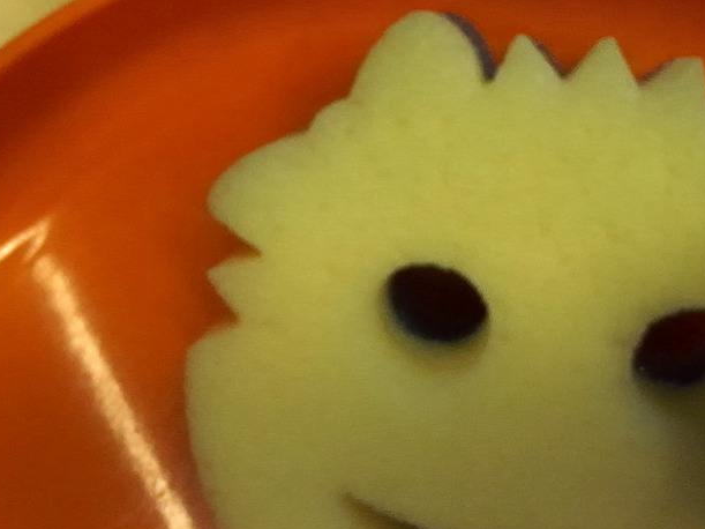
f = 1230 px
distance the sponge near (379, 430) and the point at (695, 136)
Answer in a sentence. Measured point to point, the sponge near (379, 430) and the point at (695, 136) are 2.4 in apart.
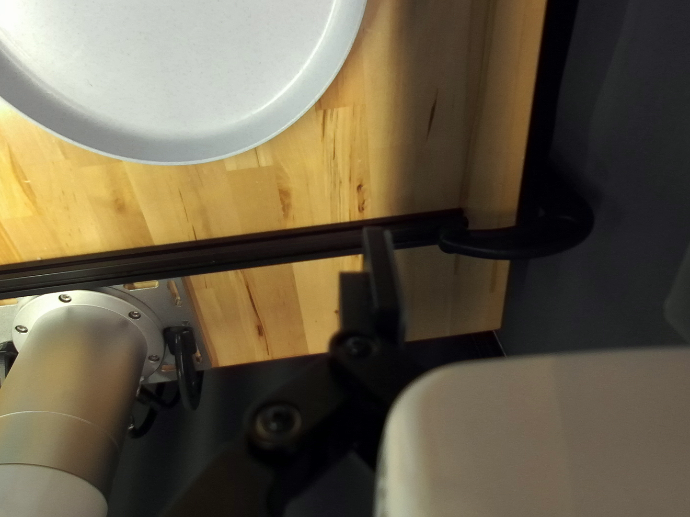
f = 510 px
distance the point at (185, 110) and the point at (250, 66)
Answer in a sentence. Measured point to point, the point at (185, 110) and the point at (250, 66) are 2.1 in apart.
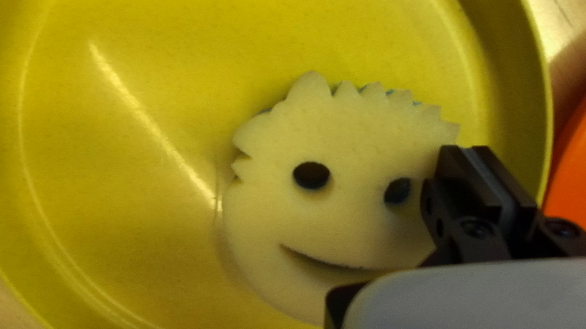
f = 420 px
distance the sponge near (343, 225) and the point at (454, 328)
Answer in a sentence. Measured point to point, the sponge near (343, 225) and the point at (454, 328) are 4.0 in apart.
